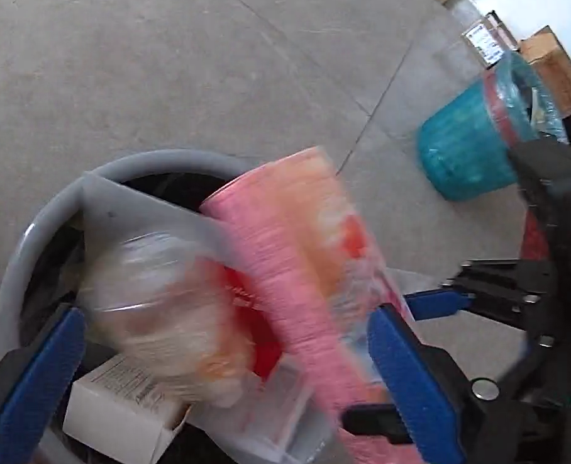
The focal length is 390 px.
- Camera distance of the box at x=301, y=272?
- 15.0 cm.
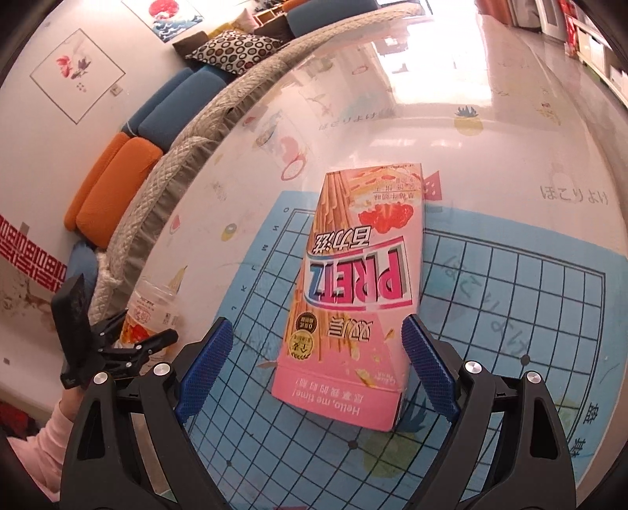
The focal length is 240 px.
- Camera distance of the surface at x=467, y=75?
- 22.1 cm.
